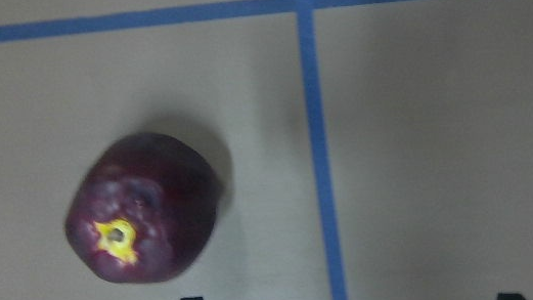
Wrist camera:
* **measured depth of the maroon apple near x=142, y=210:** 23 cm
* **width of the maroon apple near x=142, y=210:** 7 cm
